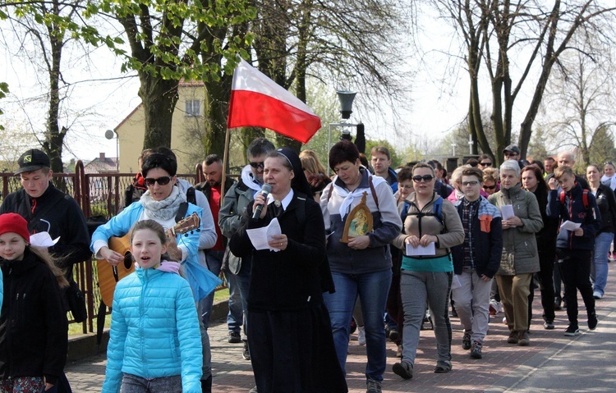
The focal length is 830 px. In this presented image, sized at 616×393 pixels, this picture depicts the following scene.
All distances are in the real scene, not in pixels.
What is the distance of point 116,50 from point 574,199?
575cm

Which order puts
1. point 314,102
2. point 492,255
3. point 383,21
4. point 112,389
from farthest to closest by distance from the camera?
1. point 314,102
2. point 383,21
3. point 492,255
4. point 112,389

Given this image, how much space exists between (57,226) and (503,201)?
526 centimetres

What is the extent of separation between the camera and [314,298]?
546 centimetres

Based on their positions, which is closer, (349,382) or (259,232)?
(259,232)

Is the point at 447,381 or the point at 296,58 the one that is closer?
the point at 447,381

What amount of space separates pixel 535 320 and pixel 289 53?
938 centimetres

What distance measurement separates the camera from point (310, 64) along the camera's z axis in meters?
20.0

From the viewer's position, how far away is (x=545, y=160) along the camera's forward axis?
49.4 feet

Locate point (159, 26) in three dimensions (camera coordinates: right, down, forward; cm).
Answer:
(-247, -283, 1377)

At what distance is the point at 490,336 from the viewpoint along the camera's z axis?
9.86 metres

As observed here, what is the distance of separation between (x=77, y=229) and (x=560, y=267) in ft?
19.6

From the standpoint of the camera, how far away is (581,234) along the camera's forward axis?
9.59 metres

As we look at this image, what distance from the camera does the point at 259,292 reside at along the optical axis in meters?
5.38

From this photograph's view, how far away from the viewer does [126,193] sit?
7.03 meters

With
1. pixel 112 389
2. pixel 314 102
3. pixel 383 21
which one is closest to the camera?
pixel 112 389

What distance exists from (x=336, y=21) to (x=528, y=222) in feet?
34.5

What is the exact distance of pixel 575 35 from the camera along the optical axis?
23641 millimetres

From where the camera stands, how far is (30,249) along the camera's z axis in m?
5.09

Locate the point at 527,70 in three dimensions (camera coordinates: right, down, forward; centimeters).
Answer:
(670, -385, 2519)

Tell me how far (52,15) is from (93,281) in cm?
291

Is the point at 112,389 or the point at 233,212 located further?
the point at 233,212

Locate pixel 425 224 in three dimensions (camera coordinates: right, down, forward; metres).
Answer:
(1.10, 0.26, 7.75)
